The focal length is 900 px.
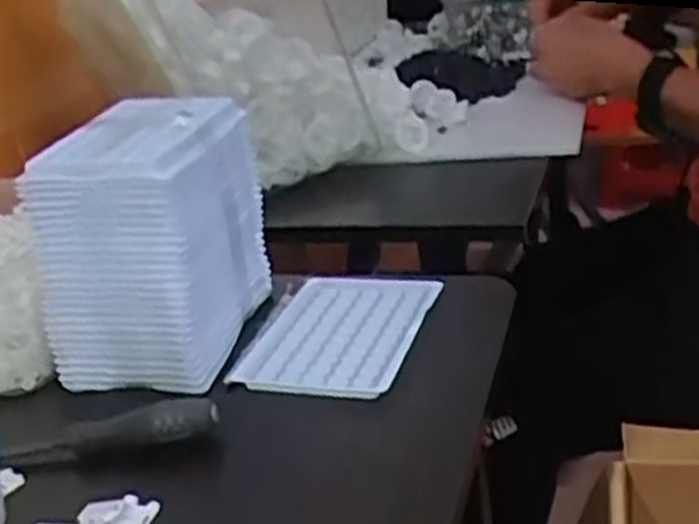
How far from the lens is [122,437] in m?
0.479

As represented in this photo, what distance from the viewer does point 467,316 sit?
2.117 ft

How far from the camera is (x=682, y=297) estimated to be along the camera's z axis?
37.70 inches

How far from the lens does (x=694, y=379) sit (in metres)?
1.037

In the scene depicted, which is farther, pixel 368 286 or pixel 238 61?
pixel 238 61

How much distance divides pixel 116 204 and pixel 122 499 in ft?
0.507

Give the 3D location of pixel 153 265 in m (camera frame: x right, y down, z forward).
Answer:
(-0.109, 0.002, 0.507)

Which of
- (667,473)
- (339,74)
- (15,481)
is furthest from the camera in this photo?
(339,74)

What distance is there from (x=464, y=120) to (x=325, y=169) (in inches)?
7.71

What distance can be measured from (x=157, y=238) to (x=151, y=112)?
101mm

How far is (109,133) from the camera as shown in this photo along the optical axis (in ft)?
1.737

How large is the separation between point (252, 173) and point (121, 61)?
0.731ft

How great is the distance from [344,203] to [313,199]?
0.031 metres

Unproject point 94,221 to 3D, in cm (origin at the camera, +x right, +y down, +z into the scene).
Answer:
(-13.9, -2.2, 49.7)

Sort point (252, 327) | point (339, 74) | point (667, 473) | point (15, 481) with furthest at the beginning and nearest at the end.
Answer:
point (339, 74) → point (667, 473) → point (252, 327) → point (15, 481)

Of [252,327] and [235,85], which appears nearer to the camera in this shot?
[252,327]

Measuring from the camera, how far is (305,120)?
750 millimetres

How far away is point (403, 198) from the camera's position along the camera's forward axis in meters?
0.874

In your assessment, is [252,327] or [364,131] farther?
[364,131]

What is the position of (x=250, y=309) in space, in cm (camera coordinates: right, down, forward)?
(-6.4, 3.1, 58.3)

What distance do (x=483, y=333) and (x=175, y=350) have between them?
242 millimetres

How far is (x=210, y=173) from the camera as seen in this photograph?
522 mm

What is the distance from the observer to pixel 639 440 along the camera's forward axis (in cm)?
75.7
